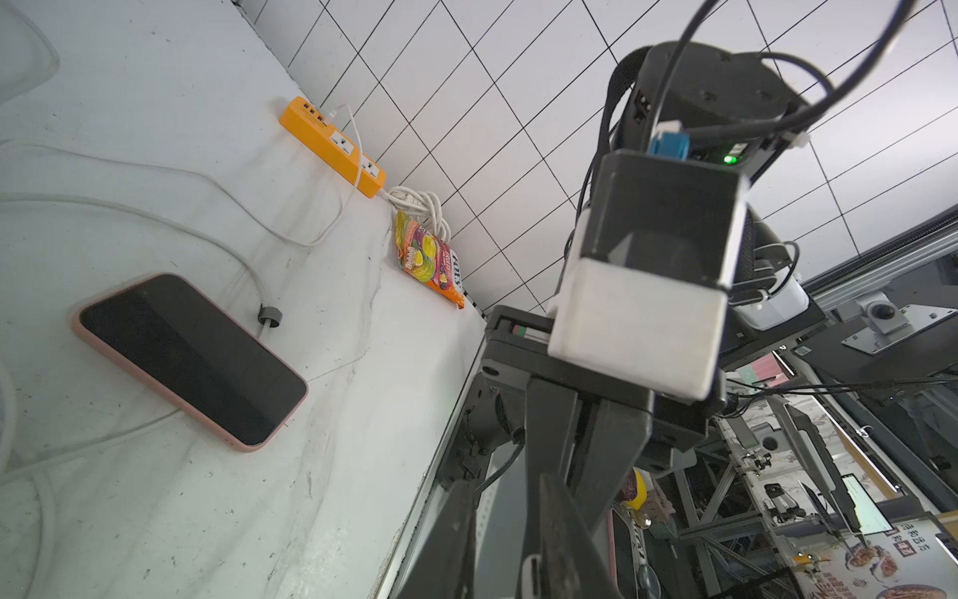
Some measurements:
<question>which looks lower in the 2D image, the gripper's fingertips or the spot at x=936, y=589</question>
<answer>The spot at x=936, y=589 is lower in the 2D image.</answer>
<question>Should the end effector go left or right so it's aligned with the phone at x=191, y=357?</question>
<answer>Left, no doubt.</answer>
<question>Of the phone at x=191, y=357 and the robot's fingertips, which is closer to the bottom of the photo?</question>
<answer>The robot's fingertips are nearer the bottom of the photo than the phone at x=191, y=357.</answer>
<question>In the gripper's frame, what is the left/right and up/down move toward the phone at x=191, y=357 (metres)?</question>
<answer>It's 0.244 m to the left and 0.071 m down.</answer>
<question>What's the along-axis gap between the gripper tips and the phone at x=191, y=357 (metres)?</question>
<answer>It's 0.158 m.</answer>
